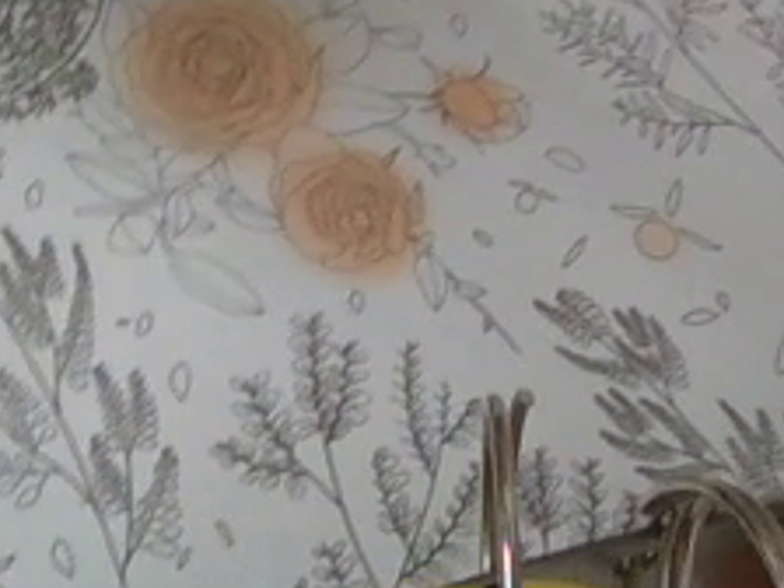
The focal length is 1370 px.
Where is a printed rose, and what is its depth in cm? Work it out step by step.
Location: (225, 68)
Edge pixels: (124, 71), (320, 71)
Size in pixels = 320 - 124 = 196 px
Physical size ≈ 4.1 cm
Distance from the camera = focal length · physical size / size in pixels = 1370 · 4.1 / 196 = 28.7 cm
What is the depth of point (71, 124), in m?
0.275
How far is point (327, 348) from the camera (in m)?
0.261
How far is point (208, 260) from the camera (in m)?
0.266
